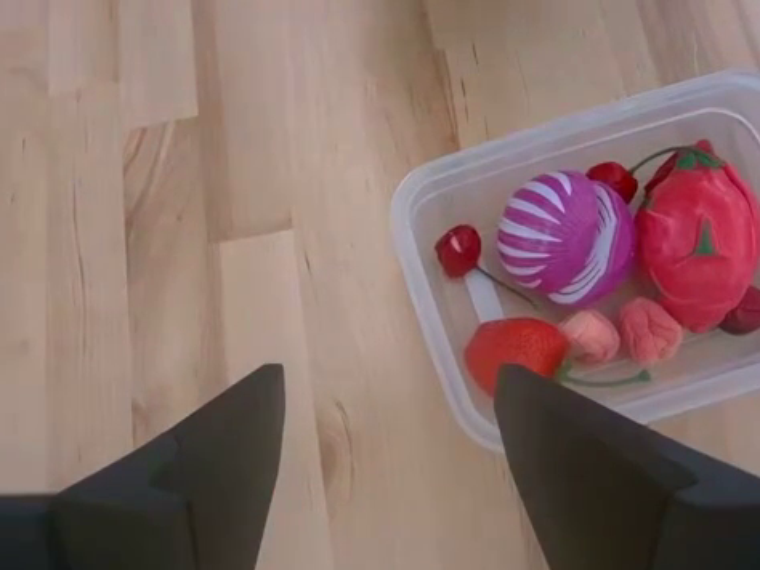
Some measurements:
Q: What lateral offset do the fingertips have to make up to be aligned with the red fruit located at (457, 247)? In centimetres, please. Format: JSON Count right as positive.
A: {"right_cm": 4.0}
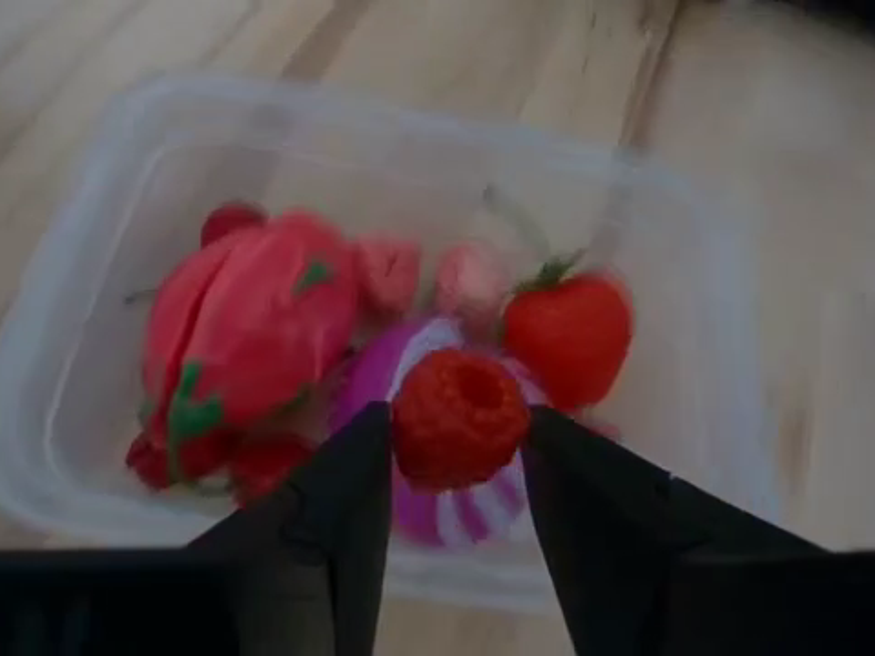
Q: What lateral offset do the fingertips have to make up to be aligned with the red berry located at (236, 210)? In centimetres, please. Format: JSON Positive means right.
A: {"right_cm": -6.2}
